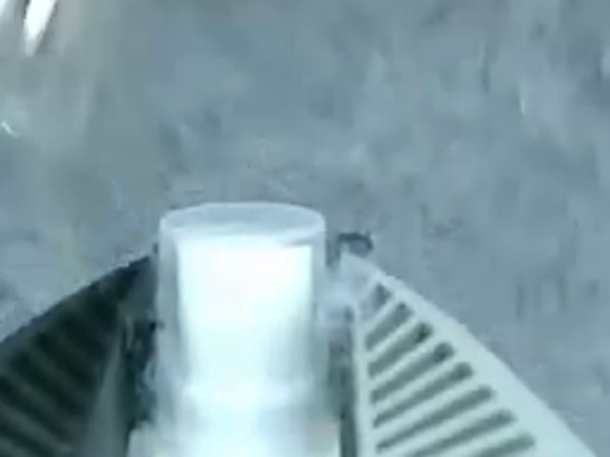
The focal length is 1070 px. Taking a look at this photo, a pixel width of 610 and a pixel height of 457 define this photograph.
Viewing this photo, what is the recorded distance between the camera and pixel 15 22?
241mm

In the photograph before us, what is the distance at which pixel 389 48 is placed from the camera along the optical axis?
23.6cm

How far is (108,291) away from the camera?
0.126 meters

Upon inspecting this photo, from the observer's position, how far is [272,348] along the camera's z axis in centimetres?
12.0

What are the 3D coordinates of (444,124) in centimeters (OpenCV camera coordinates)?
(3.0, -2.3, 23.8)

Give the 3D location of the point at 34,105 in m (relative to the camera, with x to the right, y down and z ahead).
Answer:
(-0.062, -0.028, 0.243)

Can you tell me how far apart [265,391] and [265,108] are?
127mm

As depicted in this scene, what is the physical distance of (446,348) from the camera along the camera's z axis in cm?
11.6

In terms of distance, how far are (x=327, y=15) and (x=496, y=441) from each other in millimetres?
151

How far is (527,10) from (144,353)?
14.1 cm

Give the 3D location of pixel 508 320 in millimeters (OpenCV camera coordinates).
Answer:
(44, 20, 242)

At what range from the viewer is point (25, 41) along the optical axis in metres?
0.241

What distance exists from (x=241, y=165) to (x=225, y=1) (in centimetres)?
3.7

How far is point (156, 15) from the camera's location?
238mm

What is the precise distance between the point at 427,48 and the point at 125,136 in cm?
7.1

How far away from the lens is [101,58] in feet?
0.789

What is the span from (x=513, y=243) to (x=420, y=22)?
2.05 inches

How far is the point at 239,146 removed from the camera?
0.791 ft
